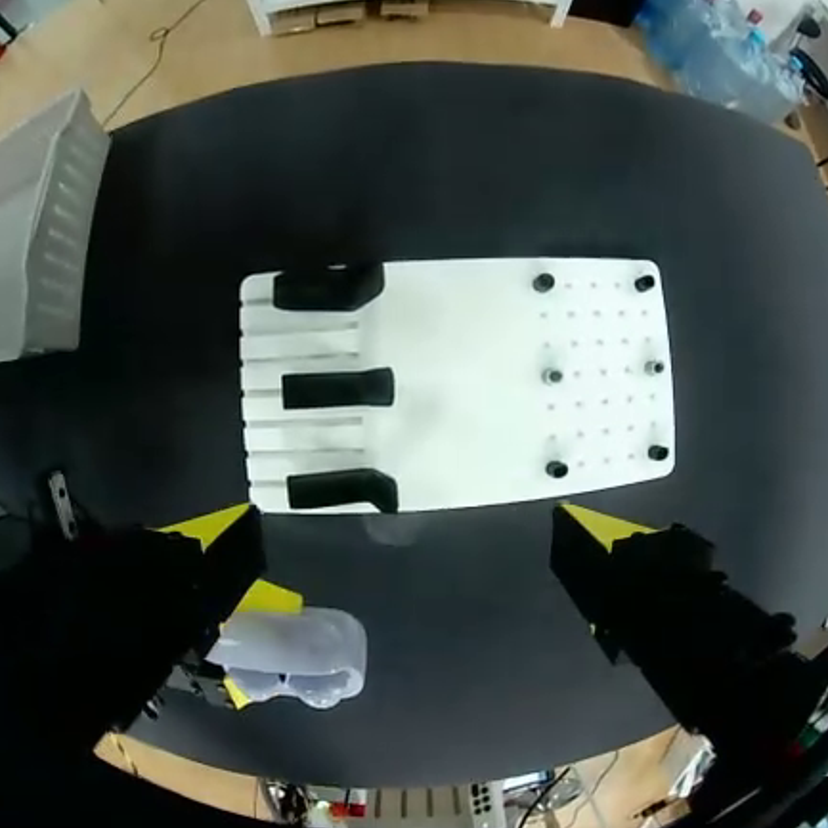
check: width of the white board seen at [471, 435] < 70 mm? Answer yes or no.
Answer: No.
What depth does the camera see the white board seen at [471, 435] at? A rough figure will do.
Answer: About 10 in.
